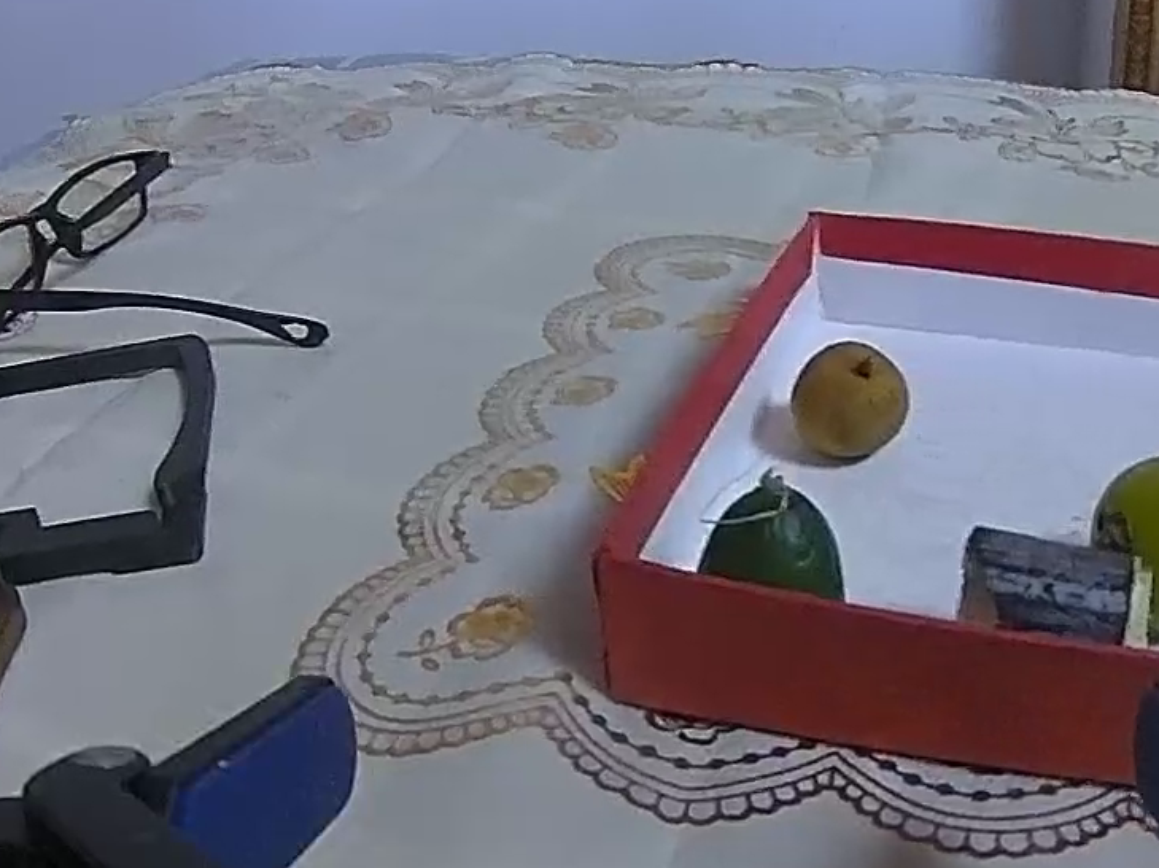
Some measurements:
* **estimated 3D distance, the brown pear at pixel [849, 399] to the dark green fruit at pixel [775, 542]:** 3.2 inches
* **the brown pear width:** 1.1 inches
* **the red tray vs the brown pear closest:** the red tray
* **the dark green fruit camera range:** 8.1 inches
